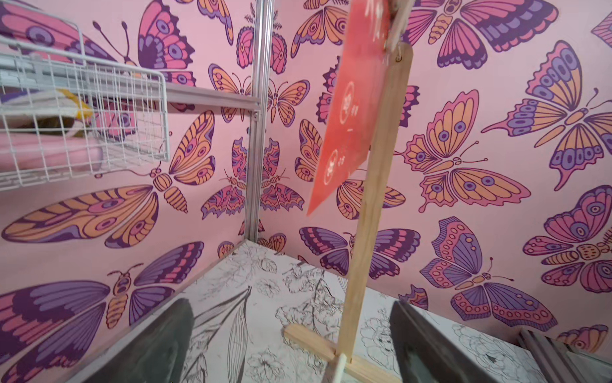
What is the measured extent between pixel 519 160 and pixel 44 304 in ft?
2.75

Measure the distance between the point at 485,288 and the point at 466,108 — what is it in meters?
0.39

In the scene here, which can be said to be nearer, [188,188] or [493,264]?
[188,188]

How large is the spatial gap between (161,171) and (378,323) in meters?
0.54

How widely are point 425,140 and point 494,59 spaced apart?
0.574 feet

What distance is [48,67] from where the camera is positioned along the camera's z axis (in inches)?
9.33

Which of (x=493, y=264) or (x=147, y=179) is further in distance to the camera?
(x=493, y=264)

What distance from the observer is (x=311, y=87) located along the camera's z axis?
23.12 inches

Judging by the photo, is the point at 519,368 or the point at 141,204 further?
the point at 519,368

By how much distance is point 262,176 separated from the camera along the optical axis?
719 mm

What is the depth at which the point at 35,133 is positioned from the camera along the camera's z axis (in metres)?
0.15

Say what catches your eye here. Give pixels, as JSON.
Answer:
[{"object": "red-orange postcard", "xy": [350, 108]}]

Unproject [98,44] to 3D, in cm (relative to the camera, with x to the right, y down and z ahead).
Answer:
(-29.4, -19.5, 29.4)

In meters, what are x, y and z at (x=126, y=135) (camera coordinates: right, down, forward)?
(-0.300, -0.087, 0.353)

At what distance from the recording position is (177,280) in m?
0.52

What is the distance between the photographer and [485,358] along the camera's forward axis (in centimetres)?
45.9

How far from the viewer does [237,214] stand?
2.289ft

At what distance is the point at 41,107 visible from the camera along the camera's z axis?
0.497ft
